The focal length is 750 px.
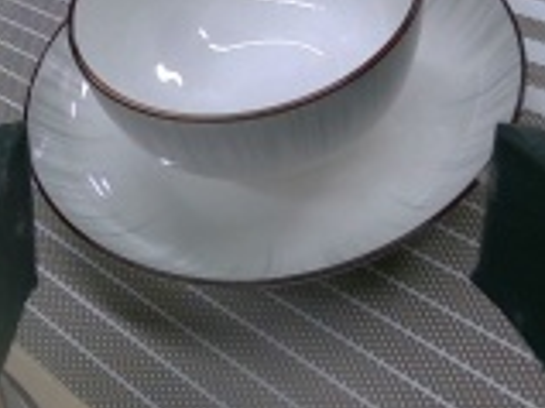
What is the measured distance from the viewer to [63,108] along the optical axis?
28.7cm

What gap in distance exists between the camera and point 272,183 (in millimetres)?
269

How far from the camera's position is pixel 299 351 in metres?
0.240

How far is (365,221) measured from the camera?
0.825ft

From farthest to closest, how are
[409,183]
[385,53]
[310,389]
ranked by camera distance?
[409,183], [310,389], [385,53]

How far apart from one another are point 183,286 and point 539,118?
0.462 feet

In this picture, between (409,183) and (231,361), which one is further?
(409,183)

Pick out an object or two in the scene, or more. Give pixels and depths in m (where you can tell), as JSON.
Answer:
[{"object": "small plate", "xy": [426, 142], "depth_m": 0.273}, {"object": "bowl", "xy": [248, 25]}]

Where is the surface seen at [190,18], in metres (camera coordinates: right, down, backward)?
(-0.029, -0.065, -0.256)

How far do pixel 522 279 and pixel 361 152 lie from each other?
180 mm

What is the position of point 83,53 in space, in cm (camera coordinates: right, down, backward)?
(-5.9, -4.7, -22.7)

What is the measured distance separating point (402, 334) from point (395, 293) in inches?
0.55

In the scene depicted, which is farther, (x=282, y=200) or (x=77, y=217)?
(x=282, y=200)

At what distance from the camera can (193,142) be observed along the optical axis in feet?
0.684

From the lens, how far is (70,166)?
27.0cm

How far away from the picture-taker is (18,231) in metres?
0.092

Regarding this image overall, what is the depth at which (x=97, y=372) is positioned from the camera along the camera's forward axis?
245mm

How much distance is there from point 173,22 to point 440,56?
0.104 metres
